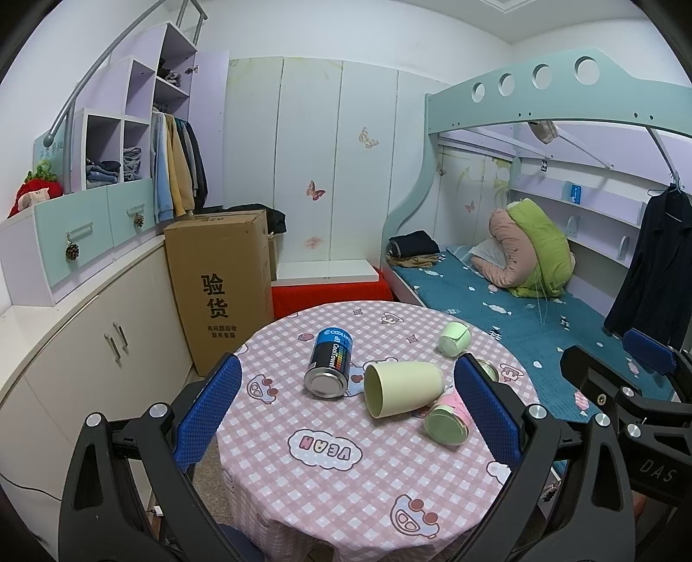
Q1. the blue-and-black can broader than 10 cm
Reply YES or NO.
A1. NO

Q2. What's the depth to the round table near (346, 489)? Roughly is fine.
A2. ~25 cm

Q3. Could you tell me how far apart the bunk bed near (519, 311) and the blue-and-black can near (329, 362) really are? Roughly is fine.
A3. ~128 cm

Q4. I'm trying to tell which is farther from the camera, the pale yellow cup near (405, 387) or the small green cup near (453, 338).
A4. the small green cup

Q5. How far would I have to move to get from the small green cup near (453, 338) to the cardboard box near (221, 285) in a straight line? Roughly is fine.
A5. ~101 cm

